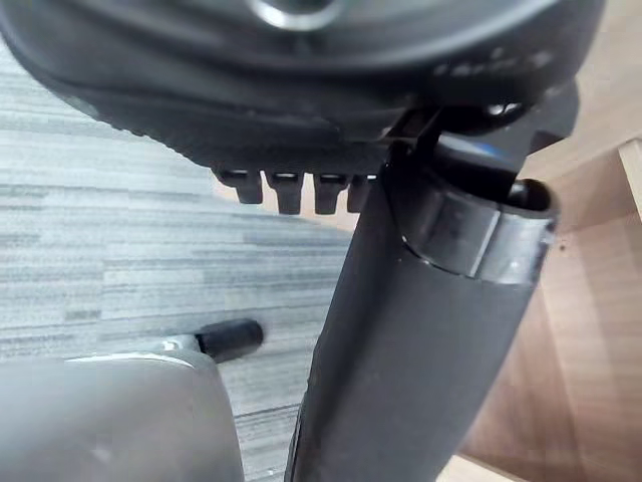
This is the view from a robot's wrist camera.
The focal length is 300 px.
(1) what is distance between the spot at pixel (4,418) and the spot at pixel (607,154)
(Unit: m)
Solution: 0.528 m
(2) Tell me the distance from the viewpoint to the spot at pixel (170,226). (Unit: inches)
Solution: 22.7 in
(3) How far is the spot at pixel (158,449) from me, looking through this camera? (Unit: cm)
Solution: 12.7 cm
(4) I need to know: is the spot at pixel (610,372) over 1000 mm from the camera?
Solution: no
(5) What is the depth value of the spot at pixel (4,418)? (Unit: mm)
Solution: 98 mm
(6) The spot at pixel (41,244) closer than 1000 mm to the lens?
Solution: yes
